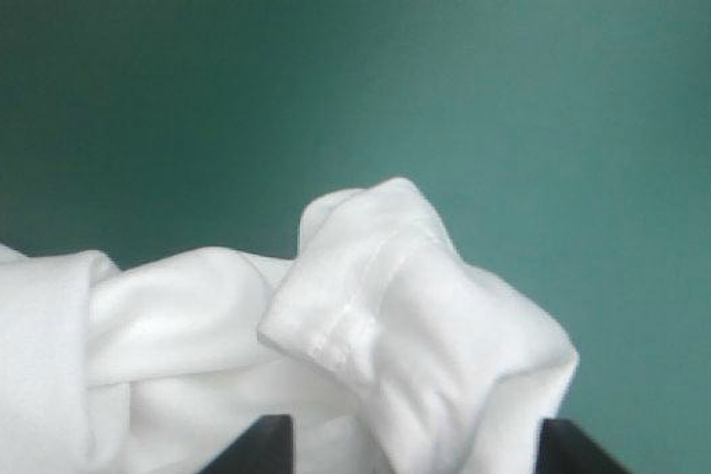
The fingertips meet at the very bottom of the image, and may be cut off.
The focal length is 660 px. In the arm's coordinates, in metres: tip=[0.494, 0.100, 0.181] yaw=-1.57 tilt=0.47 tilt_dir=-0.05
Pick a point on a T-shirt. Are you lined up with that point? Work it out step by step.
T-shirt: pixel (383, 347)
Spot straight below the gripper: (413, 457)
Error right in the picture ≈ -0.007 m
Error up in the picture ≈ 0.021 m
Picture right, in the arm's axes = (cos(yaw), sin(yaw)) = (cos(-1.57), sin(-1.57)) = (0.001, -1.000)
Picture up, in the arm's axes = (-sin(yaw), cos(yaw)) = (1.000, 0.001)
Move = error right × picture right + error up × picture up = -0.007 × (0.001, -1.000) + 0.021 × (1.000, 0.001) = (0.021, 0.007) m
Goal = tip + move = (0.494, 0.100) + (0.021, 0.007) = (0.515, 0.107) m
Distance to move = √(0.021² + 0.007²) = 0.022 m
Lined up (within 0.02 m)? 0.022 ≥ 0.02, so no
